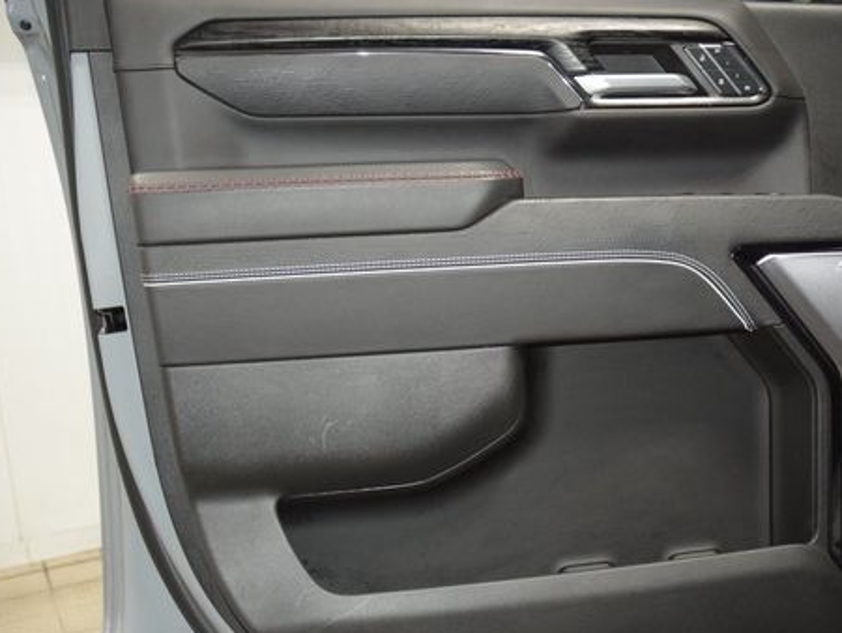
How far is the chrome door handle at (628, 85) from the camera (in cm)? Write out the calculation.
Edge pixels: (578, 85), (696, 85)
Actual size ~ 13.5 cm
Size in the image = 696 - 578 = 118 px
Focal length ~ 900 px
Depth = focal length * actual size / size in the image = 900 * 13.5 / 118 = 103.0 cm
